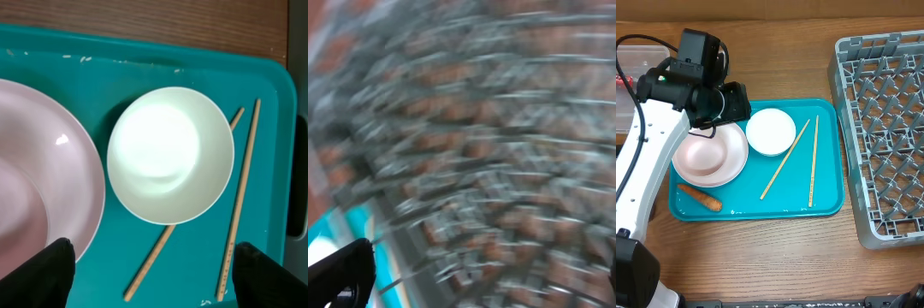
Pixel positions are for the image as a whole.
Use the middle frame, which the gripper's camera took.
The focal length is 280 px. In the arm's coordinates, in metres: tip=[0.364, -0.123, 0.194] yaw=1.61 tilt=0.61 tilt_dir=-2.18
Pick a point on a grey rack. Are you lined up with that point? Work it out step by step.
Grey rack: pixel (519, 128)
Spot straight below the gripper: (591, 177)
Gap right in the image ≈ -0.075 m
Gap up in the image ≈ 0.045 m
Image right, in the arm's axes = (cos(yaw), sin(yaw)) = (cos(1.61), sin(1.61)) = (-0.039, 0.999)
Image up, in the arm's axes = (-sin(yaw), cos(yaw)) = (-0.999, -0.039)
Move = gap right · image right + gap up · image up = -0.075 · (-0.039, 0.999) + 0.045 · (-0.999, -0.039) = (-0.042, -0.077) m
New position = tip + move = (0.364, -0.123) + (-0.042, -0.077) = (0.322, -0.200) m
Distance to move = √((-0.042)² + (-0.077)²) = 0.088 m
Lined up (within 0.02 m)? 0.088 ≥ 0.02, so no
